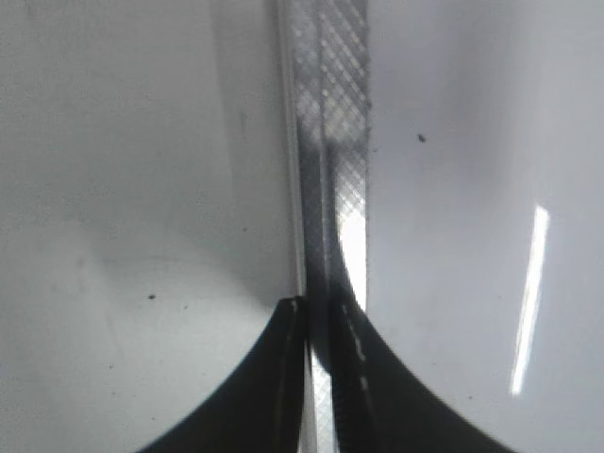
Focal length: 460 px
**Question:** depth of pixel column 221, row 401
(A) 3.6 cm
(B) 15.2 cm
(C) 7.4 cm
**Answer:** (C)

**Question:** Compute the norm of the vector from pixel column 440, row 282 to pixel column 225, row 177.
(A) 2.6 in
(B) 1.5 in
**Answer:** (A)

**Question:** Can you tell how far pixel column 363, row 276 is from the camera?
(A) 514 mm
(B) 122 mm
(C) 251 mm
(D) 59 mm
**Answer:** (B)

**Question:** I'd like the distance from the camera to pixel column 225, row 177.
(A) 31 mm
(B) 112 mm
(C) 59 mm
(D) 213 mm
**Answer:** (B)

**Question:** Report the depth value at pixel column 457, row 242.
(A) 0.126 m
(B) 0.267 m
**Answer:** (A)

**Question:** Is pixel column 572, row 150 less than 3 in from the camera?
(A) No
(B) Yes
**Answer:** (A)

